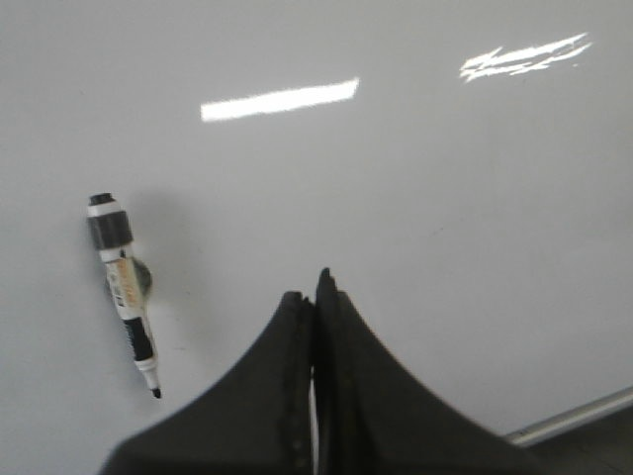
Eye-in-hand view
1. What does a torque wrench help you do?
It lets you tighten a bolt or nut to a set torque.
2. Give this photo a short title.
Gripper Near a Marker
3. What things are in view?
A black-and-white marker, a dark round object behind it, a glossy white surface with a metallic edge, and dark gripper fingers.
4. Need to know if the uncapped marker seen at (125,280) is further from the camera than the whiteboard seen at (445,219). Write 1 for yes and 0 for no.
0
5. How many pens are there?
Just one.
